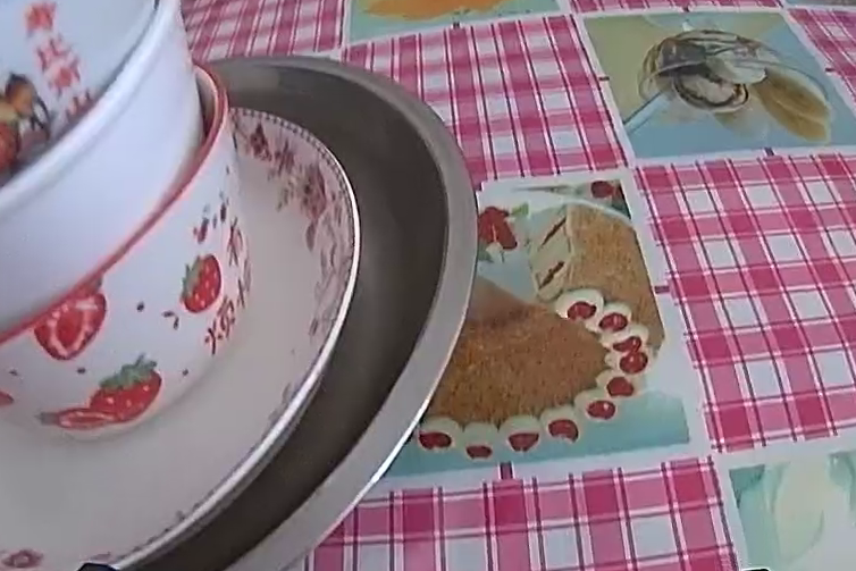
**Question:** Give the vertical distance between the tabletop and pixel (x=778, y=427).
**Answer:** about 0.000 m

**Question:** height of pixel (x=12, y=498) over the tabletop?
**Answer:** about 0.032 m

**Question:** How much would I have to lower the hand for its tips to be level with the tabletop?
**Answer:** about 0.056 m

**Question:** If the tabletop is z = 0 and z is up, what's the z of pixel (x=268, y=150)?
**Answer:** about 0.048 m

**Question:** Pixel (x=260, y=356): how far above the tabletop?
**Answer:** about 0.034 m

